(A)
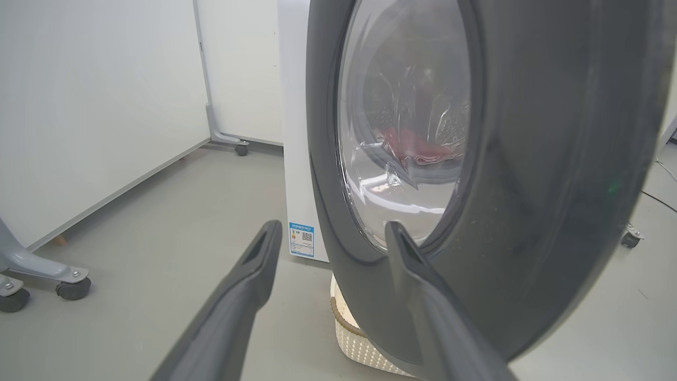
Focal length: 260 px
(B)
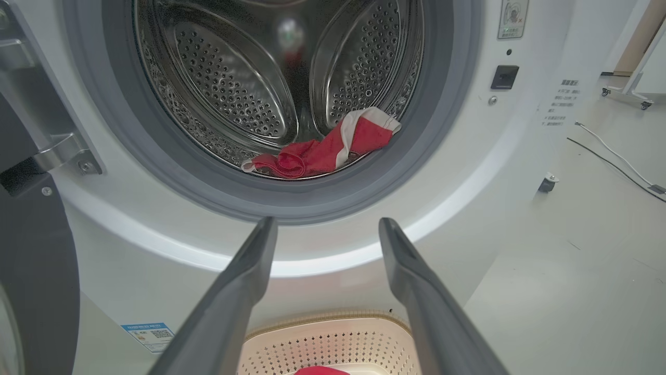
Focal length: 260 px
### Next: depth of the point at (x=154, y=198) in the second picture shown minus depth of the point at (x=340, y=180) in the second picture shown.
Depth difference is -6.0cm.

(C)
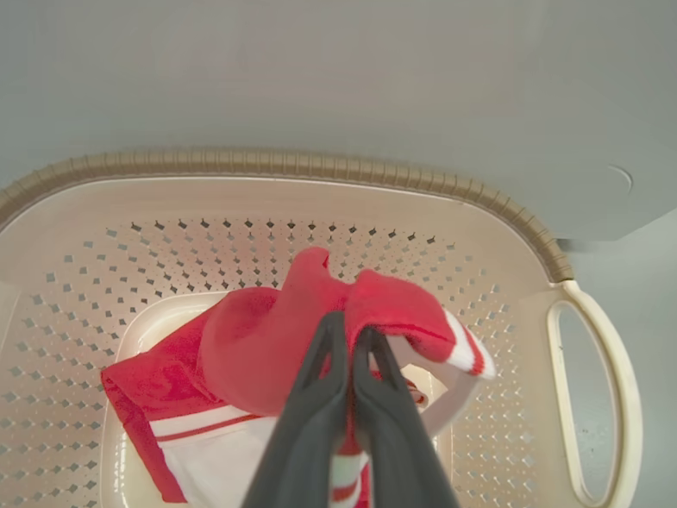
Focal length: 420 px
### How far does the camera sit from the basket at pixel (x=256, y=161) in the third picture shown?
Estimated at 21.8cm.

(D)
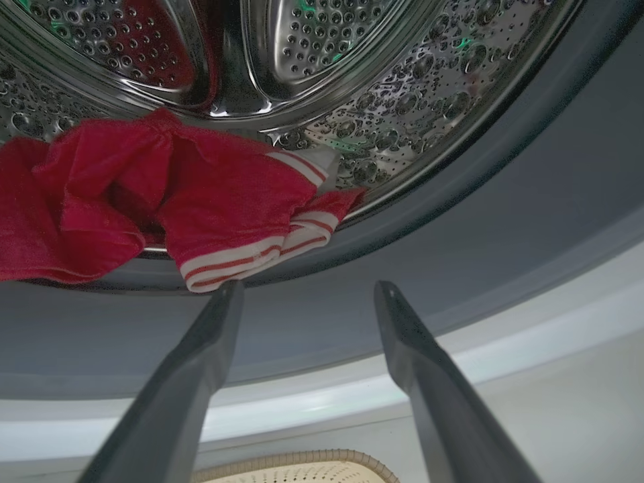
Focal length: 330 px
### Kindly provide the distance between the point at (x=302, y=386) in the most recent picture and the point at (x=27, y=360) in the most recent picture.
I get 13.1cm.

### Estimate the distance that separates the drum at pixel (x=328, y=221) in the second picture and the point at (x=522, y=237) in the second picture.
I'd say 67.9cm.

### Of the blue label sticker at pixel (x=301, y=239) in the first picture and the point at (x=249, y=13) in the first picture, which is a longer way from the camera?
the point at (x=249, y=13) in the first picture

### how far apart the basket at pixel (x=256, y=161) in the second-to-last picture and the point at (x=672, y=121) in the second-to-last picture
About 24.0cm.

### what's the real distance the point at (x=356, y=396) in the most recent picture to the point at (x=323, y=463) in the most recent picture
Around 12.2cm, point to point.

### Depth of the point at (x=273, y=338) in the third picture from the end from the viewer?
It's roughly 36.4cm from the lens.

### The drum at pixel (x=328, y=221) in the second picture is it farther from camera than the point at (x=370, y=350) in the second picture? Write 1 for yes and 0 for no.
0

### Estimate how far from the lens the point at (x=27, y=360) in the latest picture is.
It's roughly 11.5cm from the lens.

